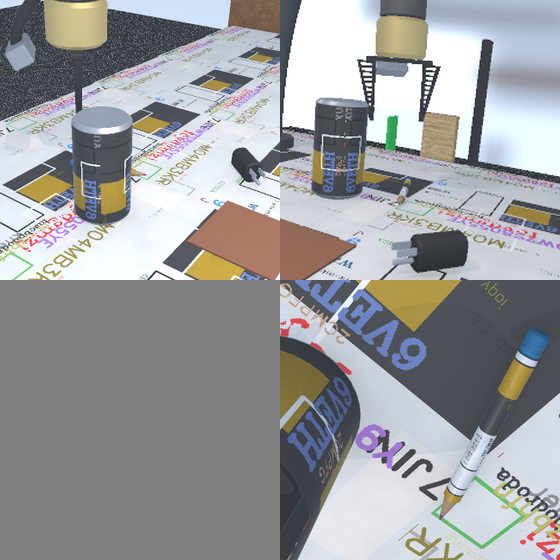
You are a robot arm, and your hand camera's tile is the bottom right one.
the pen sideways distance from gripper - right: 0.011 m
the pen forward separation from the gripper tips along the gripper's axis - 0.087 m
